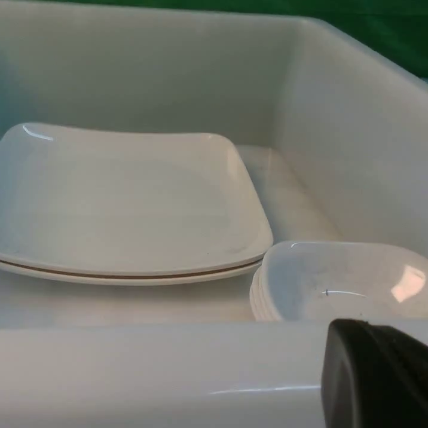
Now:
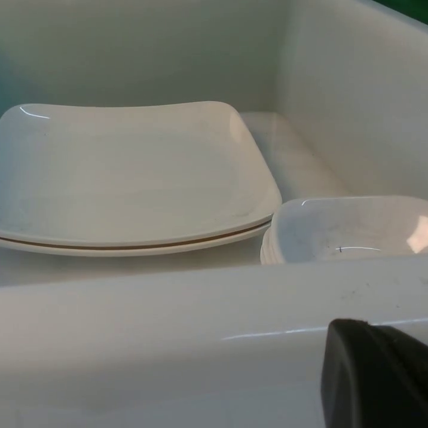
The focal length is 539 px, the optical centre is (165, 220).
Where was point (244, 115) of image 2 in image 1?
[240, 149]
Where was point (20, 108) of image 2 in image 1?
[23, 127]
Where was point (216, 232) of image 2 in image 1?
[207, 268]
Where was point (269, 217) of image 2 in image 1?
[260, 256]
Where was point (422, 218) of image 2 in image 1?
[407, 268]
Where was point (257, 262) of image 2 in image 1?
[246, 300]
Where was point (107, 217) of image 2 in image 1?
[102, 243]
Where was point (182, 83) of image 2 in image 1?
[183, 114]
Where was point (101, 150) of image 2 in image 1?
[99, 175]
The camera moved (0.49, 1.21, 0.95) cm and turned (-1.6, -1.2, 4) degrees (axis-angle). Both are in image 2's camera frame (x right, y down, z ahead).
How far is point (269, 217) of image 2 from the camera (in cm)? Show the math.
Match in image 1: (260, 256)
Lens distortion: small
Without the rotation = (260, 256) rotated by (1.6, 1.2, -4) degrees = (273, 234)
Shift in y = 234 - 217 = 17 px
Pixels from centre = 234 - 220 = 14 px
Depth = (focal length · move down - pixels from centre · move ahead) / shift = (539 · 1.21 - 14 · 0.95) / 17 = (652.19 - 13.3) / 17 = 638.89 / 17 = 37.6 cm
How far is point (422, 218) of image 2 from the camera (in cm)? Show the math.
Match in image 1: (407, 268)
Lens distortion: small
Without the rotation = (407, 268) rotated by (1.6, 1.2, -4) degrees = (423, 236)
Shift in y = 236 - 218 = 18 px
Pixels from centre = 236 - 220 = 16 px
Depth = (focal length · move down - pixels from centre · move ahead) / shift = (539 · 1.21 - 16 · 0.95) / 18 = (652.19 - 15.2) / 18 = 636.99 / 18 = 35.4 cm
